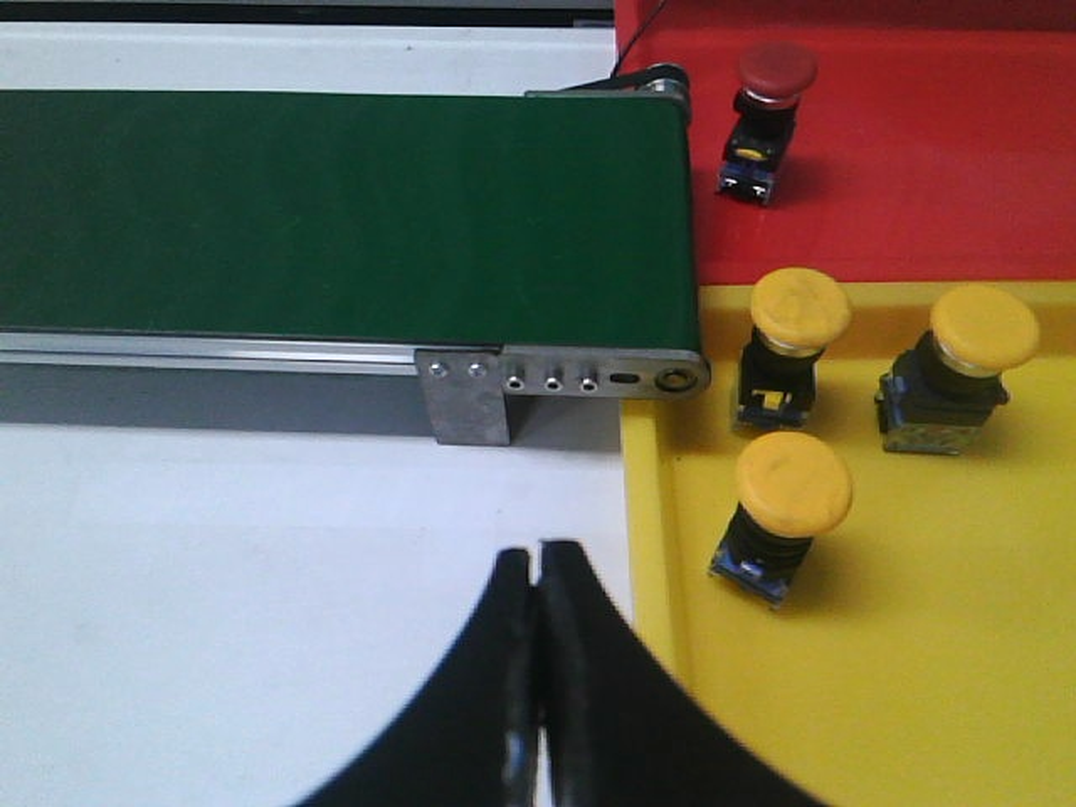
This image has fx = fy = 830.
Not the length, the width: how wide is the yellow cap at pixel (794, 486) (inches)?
1.4 in
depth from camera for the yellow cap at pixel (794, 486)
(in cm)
27.1 cm
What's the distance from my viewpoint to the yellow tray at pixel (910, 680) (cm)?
30.8 cm
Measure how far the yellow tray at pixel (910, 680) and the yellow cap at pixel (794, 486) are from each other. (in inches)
3.9 in
